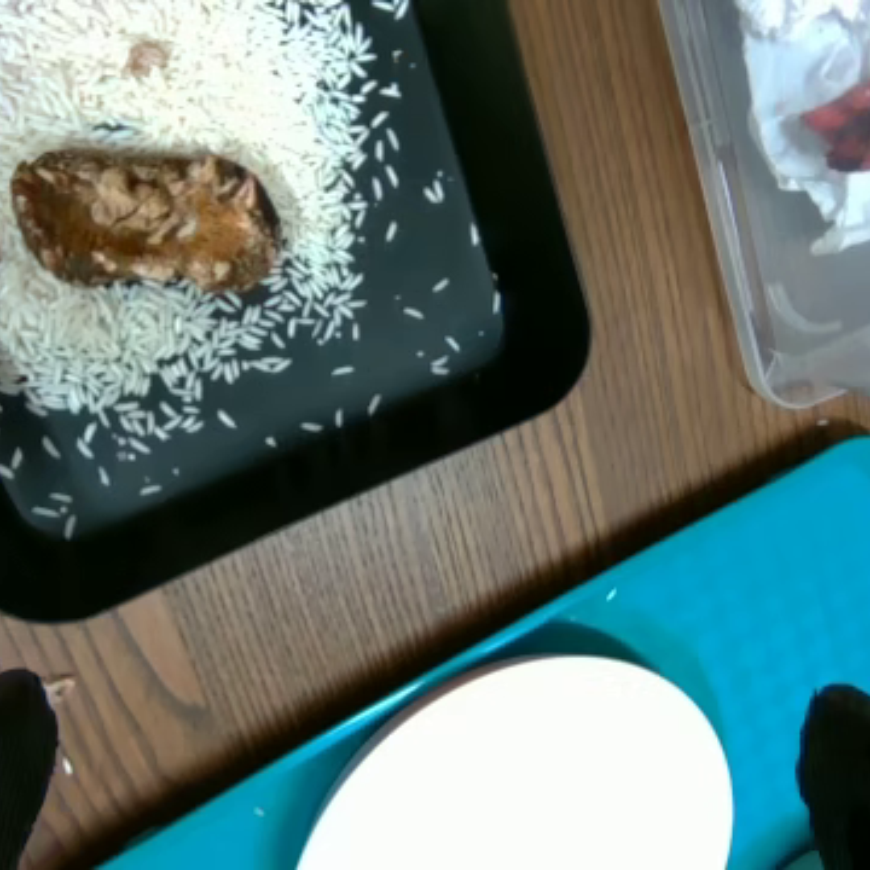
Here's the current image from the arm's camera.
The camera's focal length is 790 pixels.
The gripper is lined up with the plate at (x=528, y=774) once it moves 3.8 cm to the right and 18.0 cm down.
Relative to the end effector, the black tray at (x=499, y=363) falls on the right.
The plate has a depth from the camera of 30.5 cm.
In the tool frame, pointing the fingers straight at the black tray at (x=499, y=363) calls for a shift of 2.3 cm to the right and 2.4 cm down.
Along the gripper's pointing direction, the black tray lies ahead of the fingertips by 18.4 cm.
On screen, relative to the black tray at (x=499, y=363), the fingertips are lower.
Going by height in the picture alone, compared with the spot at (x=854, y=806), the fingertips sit higher.
